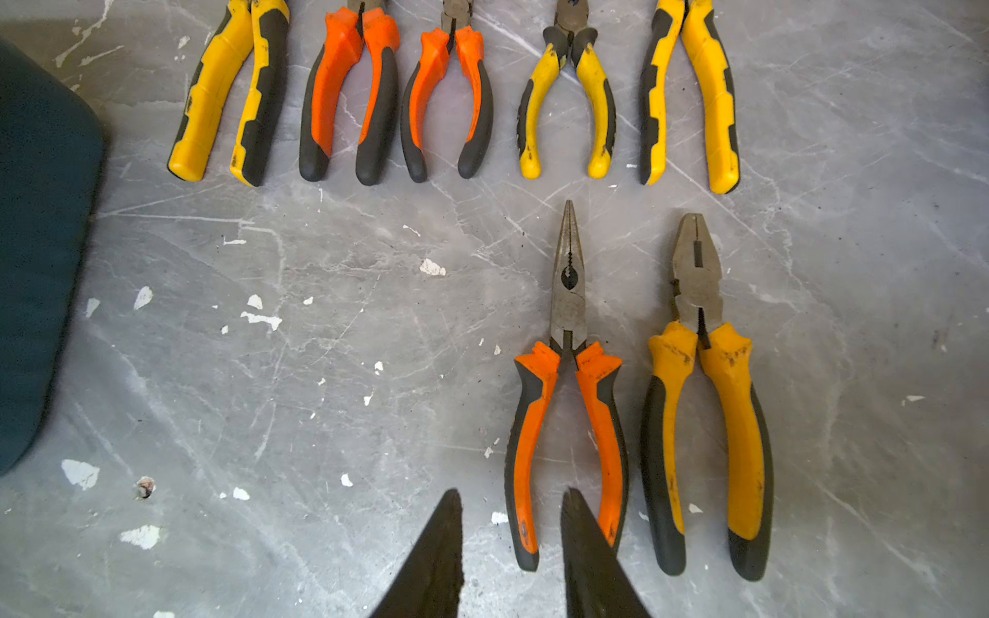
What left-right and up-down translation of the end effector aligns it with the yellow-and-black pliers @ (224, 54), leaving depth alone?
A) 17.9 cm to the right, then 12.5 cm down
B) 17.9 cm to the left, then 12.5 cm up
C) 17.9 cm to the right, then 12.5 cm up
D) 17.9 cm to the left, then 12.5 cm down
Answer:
B)
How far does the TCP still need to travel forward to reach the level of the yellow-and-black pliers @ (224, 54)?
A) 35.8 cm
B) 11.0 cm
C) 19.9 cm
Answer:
C)
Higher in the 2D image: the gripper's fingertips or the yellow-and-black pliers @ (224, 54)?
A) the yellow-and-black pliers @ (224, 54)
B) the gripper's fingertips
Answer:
A)
